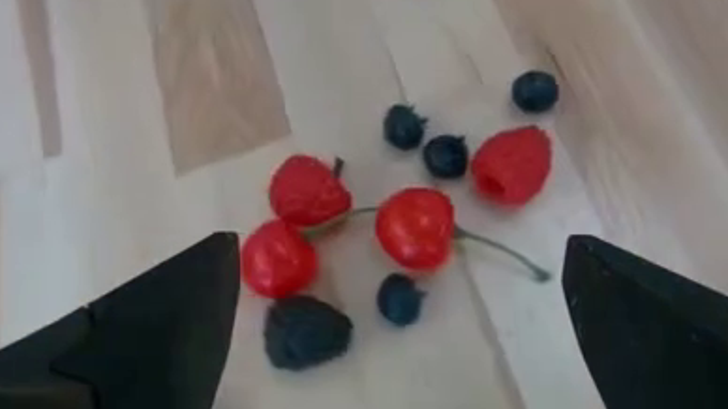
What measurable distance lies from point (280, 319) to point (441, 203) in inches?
2.35

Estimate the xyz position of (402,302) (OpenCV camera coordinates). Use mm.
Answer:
(11, 29, 186)

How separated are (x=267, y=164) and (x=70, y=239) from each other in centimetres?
7.8

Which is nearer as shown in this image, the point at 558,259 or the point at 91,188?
the point at 558,259

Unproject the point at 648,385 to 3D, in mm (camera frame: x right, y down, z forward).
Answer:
(38, 24, 84)

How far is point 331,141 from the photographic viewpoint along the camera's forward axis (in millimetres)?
217

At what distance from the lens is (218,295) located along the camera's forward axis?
3.70 inches

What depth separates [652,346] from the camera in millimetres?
83

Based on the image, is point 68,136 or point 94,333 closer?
point 94,333

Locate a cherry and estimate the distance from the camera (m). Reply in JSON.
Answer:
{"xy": [413, 222], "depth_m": 0.184}

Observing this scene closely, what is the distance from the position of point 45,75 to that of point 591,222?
0.220 meters

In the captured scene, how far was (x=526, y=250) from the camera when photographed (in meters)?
0.195

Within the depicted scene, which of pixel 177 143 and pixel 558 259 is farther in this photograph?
pixel 177 143

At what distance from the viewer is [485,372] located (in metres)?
0.188

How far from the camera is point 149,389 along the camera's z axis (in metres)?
0.071

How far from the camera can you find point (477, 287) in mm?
195

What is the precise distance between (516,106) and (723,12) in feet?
0.260

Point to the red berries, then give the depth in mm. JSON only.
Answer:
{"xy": [308, 190], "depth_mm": 194}

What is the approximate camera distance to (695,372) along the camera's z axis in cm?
7.5
